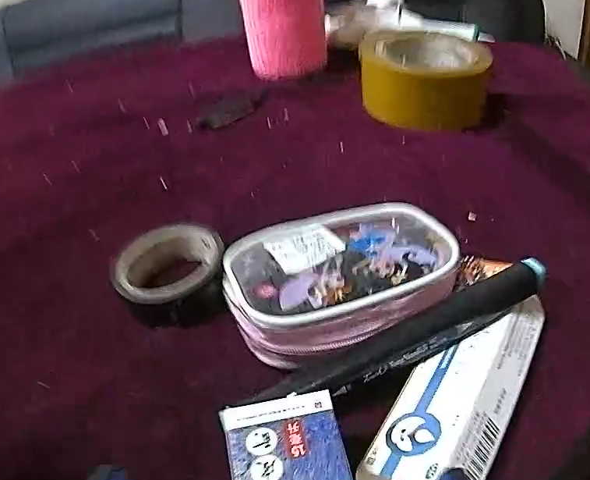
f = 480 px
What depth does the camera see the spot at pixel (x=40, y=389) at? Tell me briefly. Its depth is about 20.2 centimeters.
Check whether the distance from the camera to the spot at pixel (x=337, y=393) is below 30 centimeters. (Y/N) Y.
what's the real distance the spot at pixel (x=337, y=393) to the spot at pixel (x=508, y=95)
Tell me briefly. Around 35.2 centimeters, point to point.
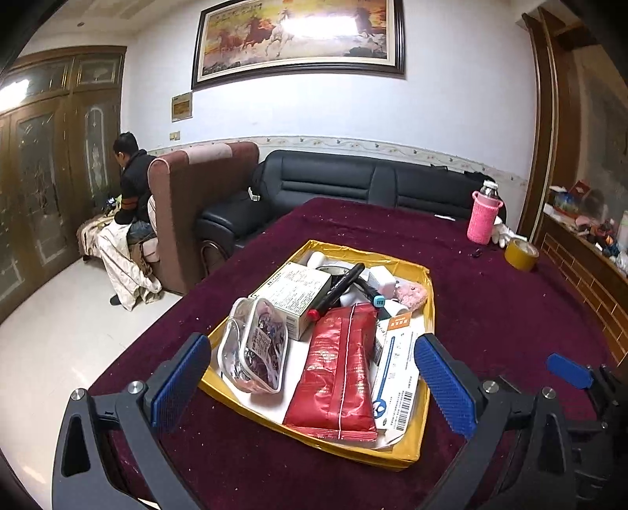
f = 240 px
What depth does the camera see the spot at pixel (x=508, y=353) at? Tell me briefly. Its depth is about 25.5 centimeters.
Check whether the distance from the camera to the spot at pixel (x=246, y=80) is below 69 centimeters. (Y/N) N.
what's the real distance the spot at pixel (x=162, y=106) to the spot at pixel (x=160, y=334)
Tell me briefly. Around 281.2 centimeters, point to point.
